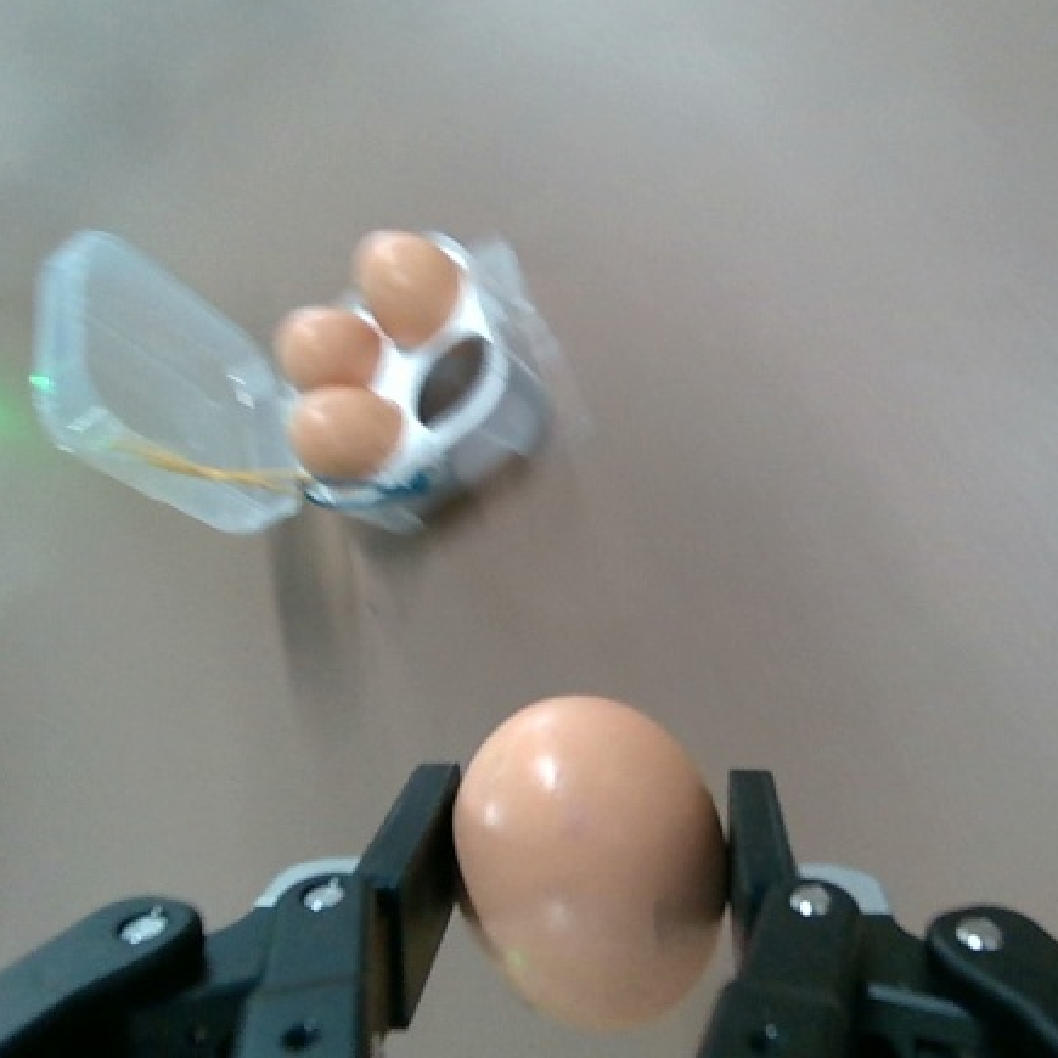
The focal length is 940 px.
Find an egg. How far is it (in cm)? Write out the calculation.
Position in the image: (407, 278)
Edge pixels: (363, 239), (446, 322)
Span in pixels = sqrt((446 - 363)**2 + (322 - 239)**2) = 117 px
Actual span ~ 4.8 cm
Depth = focal length * actual span / span in pixels = 940 * 4.8 / 117 = 38.6 cm
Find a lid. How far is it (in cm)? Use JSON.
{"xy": [154, 387], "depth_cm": 33.6}
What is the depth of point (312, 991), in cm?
9.4
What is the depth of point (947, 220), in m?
0.32
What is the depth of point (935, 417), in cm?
29.4
